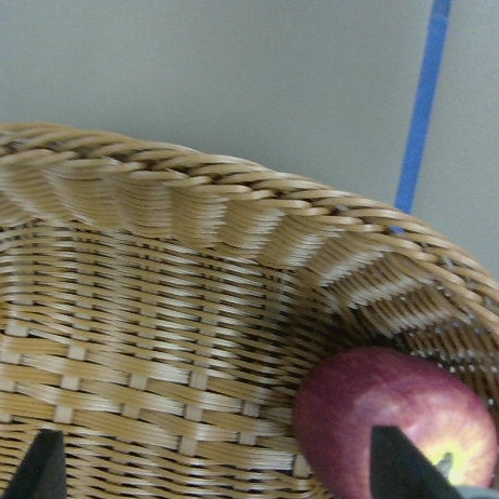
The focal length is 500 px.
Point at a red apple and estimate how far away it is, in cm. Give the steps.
Position in the image: (363, 388)
Opposite edges: (303, 452), (480, 398)
Apparent size = √((480 − 303)² + (452 − 398)²) = 185 px
Physical size ≈ 7.8 cm
Depth = focal length × physical size / apparent size = 500 × 7.8 / 185 = 21.1 cm
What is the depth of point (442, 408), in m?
0.203
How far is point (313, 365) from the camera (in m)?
0.261
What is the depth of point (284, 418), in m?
0.261
